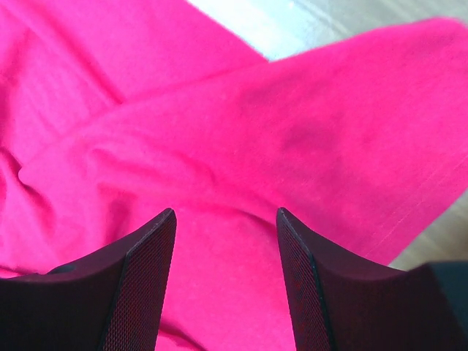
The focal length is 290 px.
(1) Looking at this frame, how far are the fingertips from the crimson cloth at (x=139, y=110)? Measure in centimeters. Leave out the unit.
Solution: 13.1
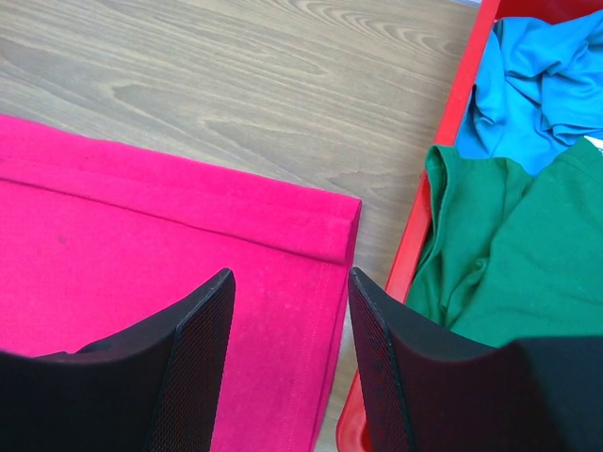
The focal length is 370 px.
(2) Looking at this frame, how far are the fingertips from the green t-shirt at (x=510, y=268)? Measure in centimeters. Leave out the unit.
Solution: 15.4
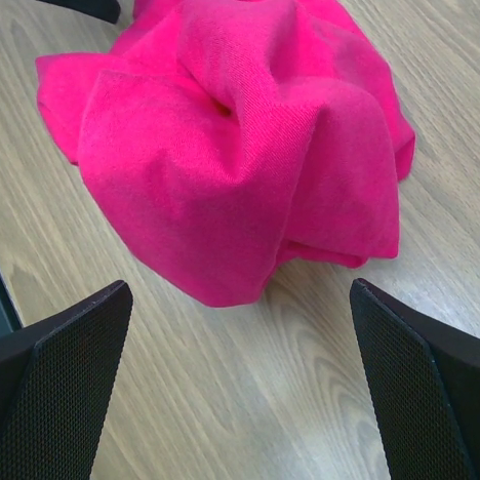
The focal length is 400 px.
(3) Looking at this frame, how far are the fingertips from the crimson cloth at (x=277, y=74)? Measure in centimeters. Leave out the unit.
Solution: 7.9
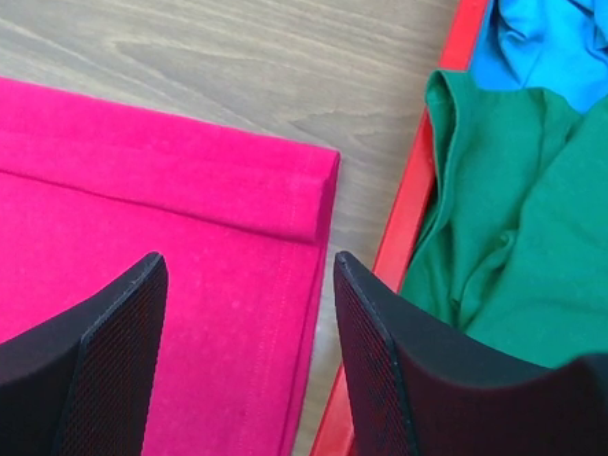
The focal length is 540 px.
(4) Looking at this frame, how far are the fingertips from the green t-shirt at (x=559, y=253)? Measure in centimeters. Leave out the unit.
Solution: 15.4
